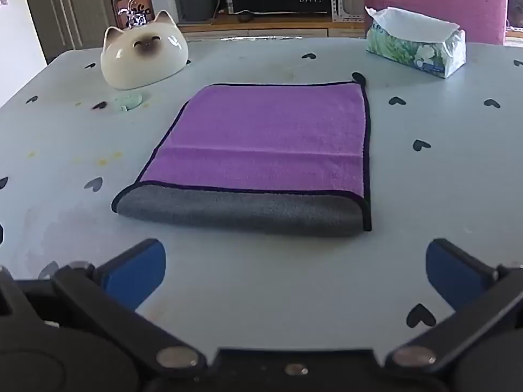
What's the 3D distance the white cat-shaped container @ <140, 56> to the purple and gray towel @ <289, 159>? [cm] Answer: 36.8
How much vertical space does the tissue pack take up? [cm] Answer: 8.0
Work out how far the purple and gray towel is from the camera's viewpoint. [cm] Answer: 50.5
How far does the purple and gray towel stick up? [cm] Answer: 1.6
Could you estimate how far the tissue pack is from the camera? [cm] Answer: 63.4
